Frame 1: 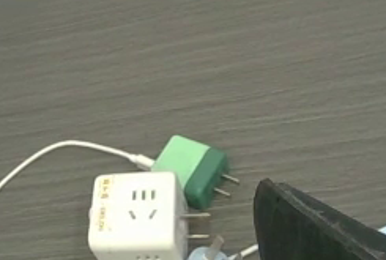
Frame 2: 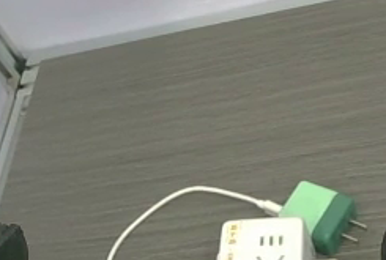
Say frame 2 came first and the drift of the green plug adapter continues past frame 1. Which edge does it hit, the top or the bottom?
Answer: the top
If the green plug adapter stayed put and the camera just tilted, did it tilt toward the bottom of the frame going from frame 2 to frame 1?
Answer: yes
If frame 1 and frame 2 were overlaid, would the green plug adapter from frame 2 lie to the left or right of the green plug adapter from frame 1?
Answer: right
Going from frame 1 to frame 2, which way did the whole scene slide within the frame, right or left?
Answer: right
